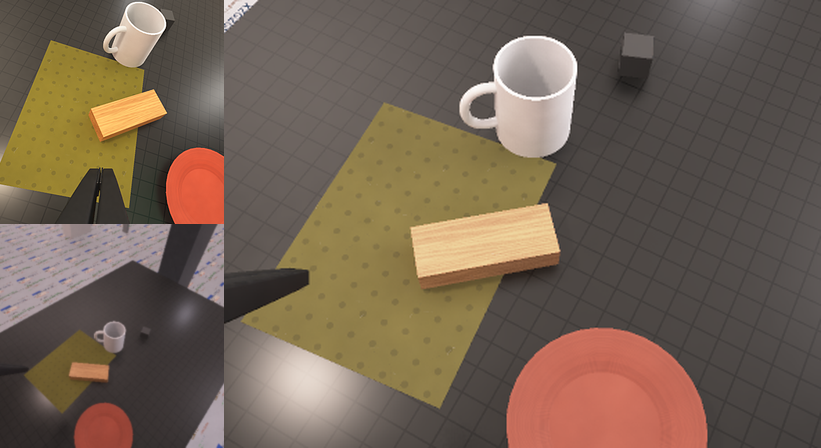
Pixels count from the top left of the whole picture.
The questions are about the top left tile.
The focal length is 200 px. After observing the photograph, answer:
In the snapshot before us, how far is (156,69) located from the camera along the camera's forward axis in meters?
0.45

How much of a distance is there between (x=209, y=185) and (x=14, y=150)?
1.090 ft

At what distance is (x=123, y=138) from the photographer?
36.0 cm

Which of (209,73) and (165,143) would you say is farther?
(209,73)

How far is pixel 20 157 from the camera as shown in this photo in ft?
1.00

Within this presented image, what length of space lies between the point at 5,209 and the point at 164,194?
0.784 ft

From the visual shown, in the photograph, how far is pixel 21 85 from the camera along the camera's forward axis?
35.2 cm

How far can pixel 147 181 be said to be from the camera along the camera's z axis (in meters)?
0.34

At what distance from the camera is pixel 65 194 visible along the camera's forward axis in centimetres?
30.0

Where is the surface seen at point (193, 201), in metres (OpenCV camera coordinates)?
(0.137, 0.152, 0.342)

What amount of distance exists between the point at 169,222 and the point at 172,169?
81 mm

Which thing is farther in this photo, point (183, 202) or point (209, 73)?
point (209, 73)

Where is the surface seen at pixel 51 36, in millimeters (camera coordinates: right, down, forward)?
(-122, -152, 411)

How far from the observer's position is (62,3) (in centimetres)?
45.6

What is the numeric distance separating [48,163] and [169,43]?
0.39 m

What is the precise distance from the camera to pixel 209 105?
0.45 meters
